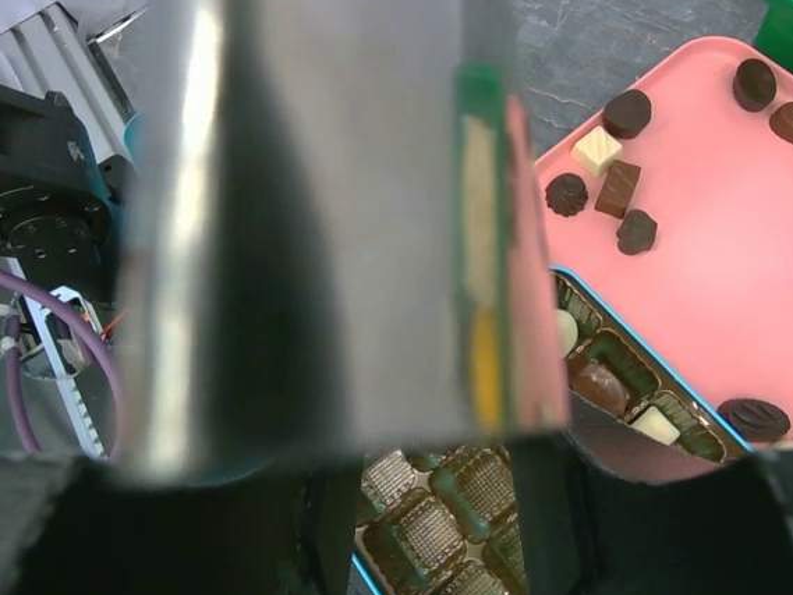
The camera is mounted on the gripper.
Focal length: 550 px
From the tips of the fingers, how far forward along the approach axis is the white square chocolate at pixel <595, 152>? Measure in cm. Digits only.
22.2

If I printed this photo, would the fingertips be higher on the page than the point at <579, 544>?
yes

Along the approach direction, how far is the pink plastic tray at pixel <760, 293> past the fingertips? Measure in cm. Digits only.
12.9

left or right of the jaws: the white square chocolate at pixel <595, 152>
right

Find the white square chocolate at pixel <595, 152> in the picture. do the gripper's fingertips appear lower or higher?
lower

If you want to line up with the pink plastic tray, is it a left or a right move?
right

